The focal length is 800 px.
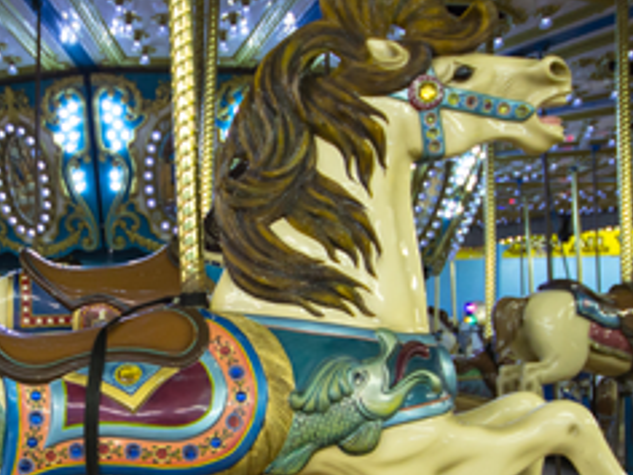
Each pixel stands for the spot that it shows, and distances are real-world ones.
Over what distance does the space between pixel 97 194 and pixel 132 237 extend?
636 mm

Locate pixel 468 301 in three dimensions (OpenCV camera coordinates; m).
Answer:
(3.58, 1.72, 21.41)

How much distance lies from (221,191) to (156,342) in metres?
0.44

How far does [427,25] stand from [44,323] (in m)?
1.39

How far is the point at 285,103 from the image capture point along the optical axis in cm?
187

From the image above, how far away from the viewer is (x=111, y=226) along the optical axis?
9007 mm

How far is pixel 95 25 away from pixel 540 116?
21.4ft

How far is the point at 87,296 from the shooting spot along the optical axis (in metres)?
2.31

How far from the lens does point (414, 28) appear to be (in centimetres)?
196

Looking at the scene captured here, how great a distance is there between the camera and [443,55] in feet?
6.47

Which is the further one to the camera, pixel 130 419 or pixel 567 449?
pixel 567 449

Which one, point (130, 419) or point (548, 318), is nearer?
point (130, 419)

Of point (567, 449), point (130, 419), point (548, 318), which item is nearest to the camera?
point (130, 419)

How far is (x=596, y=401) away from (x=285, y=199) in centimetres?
606

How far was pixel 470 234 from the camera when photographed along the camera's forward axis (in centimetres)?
2373

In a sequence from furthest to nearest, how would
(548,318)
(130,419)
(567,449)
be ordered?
(548,318) → (567,449) → (130,419)

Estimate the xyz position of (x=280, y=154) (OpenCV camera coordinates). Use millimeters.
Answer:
(-93, -178, 1852)

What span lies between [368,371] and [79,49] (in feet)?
24.4

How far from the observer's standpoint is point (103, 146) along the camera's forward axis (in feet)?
29.1

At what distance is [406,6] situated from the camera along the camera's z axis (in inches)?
76.5

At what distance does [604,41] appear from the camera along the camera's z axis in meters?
8.81

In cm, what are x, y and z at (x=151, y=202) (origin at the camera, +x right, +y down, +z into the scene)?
(-190, -39, 909)

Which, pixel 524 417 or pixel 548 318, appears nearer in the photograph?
pixel 524 417
